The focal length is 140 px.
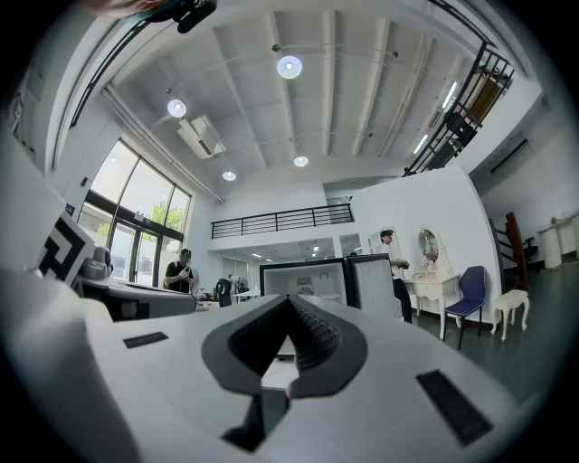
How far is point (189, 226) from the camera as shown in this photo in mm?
4237

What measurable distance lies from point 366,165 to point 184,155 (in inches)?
280.35

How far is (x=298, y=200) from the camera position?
514.9 cm

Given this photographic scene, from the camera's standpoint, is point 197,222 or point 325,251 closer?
point 197,222

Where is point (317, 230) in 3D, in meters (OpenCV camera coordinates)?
(0.963, 0.053, 4.762)

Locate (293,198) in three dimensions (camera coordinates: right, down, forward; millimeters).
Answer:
(143, -1168, 5196)

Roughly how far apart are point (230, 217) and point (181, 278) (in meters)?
3.96

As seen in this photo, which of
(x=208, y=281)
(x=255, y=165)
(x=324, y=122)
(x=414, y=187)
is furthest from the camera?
(x=255, y=165)

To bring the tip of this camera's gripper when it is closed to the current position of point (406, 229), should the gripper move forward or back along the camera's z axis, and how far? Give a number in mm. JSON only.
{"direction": "forward", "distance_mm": 2055}

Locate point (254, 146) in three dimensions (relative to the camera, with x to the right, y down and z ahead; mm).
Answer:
(-1325, -3082, 4614)

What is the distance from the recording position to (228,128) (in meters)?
3.76

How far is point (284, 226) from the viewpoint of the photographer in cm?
496.0

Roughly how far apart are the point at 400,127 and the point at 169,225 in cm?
924.7

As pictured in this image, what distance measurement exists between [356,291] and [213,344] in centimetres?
61.7

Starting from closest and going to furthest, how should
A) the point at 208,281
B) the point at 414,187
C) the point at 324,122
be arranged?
the point at 414,187 → the point at 324,122 → the point at 208,281

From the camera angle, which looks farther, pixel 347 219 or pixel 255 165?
pixel 255 165

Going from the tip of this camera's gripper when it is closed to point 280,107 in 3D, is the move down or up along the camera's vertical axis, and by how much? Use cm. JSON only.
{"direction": "up", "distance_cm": 381.5}

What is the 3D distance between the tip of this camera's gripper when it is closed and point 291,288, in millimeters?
748

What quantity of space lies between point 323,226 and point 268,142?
3.63m

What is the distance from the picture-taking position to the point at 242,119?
3.58 metres

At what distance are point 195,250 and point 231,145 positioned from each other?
4.06m

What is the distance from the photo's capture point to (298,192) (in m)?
5.25

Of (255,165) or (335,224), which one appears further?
(255,165)

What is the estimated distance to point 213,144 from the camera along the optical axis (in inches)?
141.66

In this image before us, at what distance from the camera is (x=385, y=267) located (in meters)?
0.70

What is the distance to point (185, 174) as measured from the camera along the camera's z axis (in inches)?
156.00

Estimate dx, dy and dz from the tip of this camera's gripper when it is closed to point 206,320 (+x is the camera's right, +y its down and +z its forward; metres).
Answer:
(-0.038, -0.003, -0.048)
